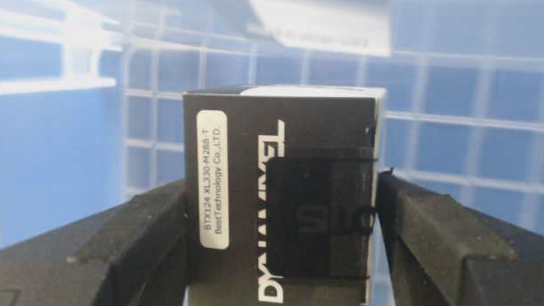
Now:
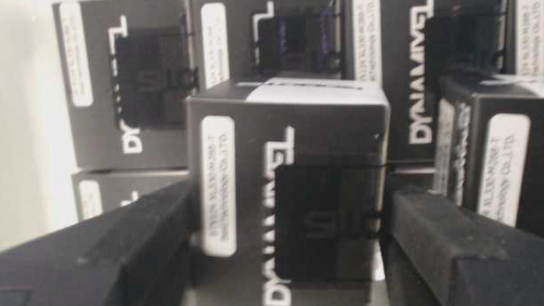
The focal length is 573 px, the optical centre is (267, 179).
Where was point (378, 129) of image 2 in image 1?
moved
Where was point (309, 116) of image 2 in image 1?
moved
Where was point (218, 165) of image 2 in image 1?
moved
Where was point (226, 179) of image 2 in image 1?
moved
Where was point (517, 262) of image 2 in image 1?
on the gripper
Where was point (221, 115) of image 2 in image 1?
moved
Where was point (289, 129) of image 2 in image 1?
moved
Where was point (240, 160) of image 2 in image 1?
moved
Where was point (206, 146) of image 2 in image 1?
moved
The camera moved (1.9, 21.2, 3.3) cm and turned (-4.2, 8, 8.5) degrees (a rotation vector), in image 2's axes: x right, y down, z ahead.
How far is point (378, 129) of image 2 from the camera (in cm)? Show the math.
Same point in image 1: it moved, so can't triangulate
Estimated depth: about 13.1 cm
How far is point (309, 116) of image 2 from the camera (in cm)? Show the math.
Same point in image 1: it moved, so can't triangulate
Estimated depth: about 13.2 cm
